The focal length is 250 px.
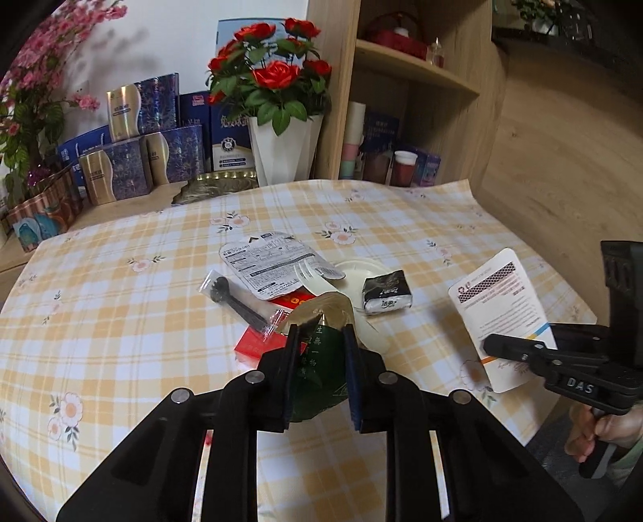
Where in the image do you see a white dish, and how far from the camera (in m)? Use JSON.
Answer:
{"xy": [357, 277], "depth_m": 0.313}

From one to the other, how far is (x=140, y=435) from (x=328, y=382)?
0.083 metres

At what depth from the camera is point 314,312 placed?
12.9 cm

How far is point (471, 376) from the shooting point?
209 millimetres

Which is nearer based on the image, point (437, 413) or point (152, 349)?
point (437, 413)

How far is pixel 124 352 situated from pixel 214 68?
49.6 cm

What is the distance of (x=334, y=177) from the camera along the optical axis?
534mm

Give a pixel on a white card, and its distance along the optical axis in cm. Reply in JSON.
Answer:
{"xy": [498, 305], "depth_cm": 15.9}

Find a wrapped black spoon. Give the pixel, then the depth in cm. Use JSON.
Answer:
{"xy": [237, 301], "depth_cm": 23.0}

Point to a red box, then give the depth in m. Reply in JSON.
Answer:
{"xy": [261, 341], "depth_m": 0.202}

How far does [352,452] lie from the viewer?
0.152 meters

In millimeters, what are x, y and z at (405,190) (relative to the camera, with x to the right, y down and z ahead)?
(229, -204, 610)

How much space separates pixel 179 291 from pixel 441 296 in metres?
0.335

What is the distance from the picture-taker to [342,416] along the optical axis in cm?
17.7

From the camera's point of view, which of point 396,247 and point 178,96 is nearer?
point 396,247

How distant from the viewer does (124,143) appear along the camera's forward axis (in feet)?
1.409

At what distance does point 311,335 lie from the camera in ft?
0.382

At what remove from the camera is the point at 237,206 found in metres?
0.436

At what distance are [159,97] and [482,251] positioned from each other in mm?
838

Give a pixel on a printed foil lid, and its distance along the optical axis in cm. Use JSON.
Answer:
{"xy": [269, 261], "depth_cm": 29.3}

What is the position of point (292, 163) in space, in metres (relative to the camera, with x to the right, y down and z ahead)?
(-0.060, -0.227, 0.509)

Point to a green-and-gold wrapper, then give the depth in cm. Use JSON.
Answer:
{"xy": [321, 361], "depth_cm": 10.8}
